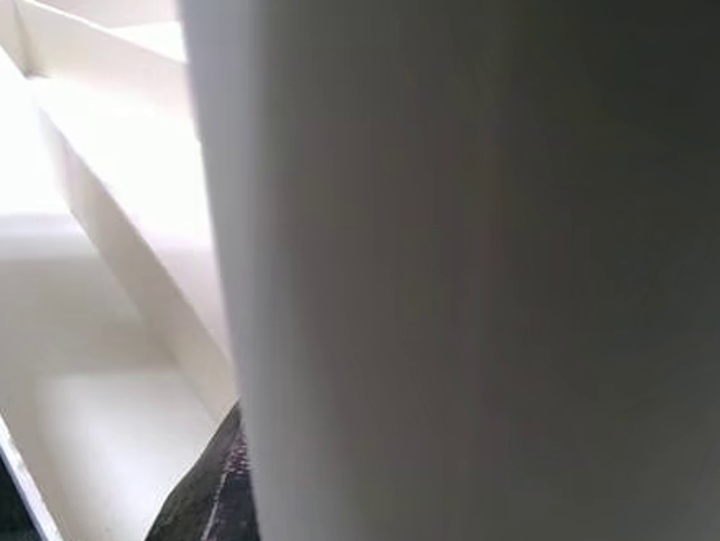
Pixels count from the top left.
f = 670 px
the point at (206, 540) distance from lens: 2.4 in.
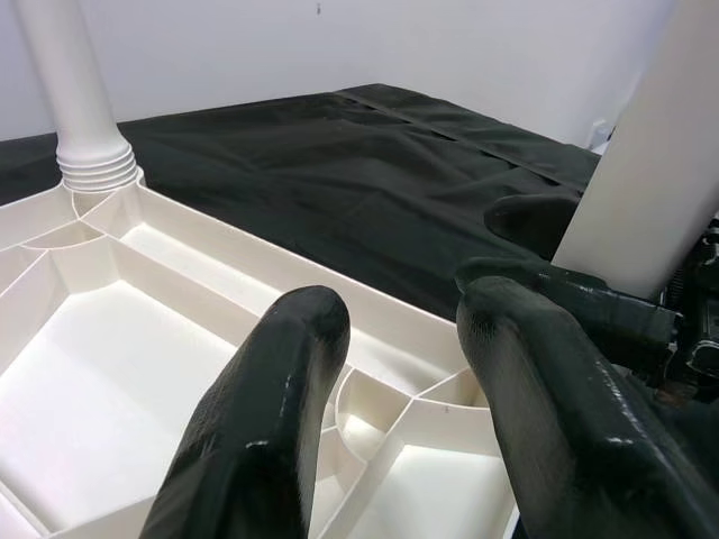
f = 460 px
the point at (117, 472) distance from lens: 7.7 in.
